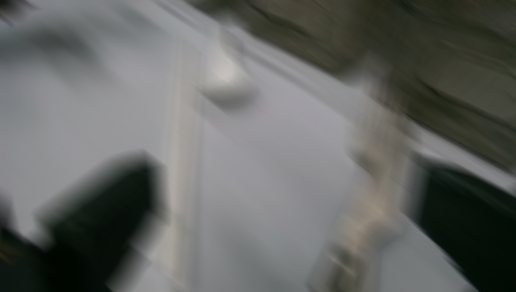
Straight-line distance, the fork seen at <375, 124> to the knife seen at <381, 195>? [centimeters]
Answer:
Roughly 5.9 centimeters.
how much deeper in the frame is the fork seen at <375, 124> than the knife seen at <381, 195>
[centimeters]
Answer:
Roughly 3.7 centimeters.
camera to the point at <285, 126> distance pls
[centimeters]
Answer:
Roughly 20.8 centimeters.
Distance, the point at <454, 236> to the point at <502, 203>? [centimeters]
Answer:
Roughly 1.5 centimeters.
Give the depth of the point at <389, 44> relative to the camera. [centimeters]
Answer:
Roughly 18.2 centimeters.
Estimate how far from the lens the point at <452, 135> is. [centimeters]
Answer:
Roughly 17.9 centimeters.
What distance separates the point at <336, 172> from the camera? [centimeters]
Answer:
Roughly 17.7 centimeters.
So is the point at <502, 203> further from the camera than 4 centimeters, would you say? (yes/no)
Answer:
Yes.
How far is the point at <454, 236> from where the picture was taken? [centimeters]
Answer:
Roughly 7.1 centimeters.
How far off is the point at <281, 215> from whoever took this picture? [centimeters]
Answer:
Roughly 16.1 centimeters.
